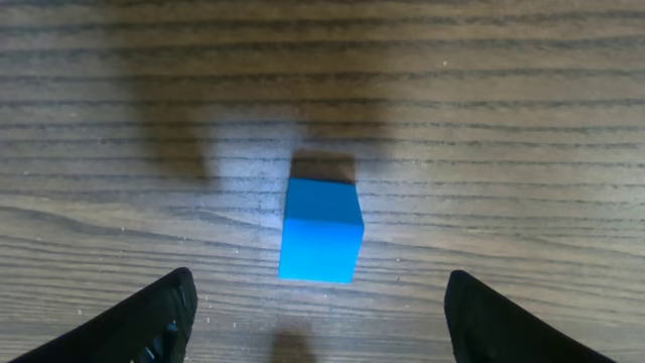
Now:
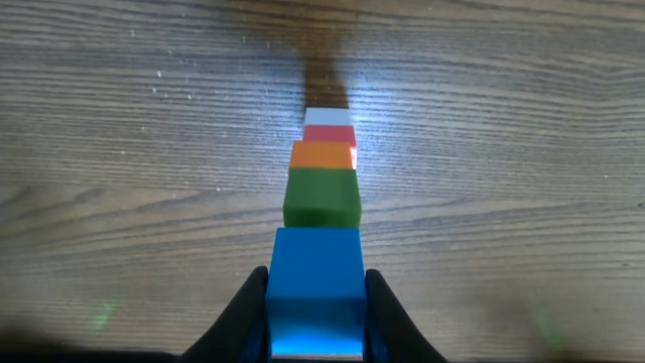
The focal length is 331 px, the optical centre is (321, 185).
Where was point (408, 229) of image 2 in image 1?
out of view
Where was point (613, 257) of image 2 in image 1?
out of view
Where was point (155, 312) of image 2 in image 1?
out of view
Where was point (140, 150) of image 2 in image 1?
out of view
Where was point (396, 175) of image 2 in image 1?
out of view
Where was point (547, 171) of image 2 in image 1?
out of view
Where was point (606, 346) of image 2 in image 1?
out of view
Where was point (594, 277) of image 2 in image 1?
out of view
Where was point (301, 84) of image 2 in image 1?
[269, 351]
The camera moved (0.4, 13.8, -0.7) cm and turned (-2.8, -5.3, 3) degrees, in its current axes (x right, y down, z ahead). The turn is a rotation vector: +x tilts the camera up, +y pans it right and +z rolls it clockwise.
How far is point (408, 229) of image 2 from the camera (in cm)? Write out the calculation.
Same point in image 1: out of view, so can't triangulate
Estimated depth ≈ 24.2 cm
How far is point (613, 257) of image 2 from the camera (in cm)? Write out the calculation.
Same point in image 1: out of view, so can't triangulate
Estimated depth ≈ 25.5 cm
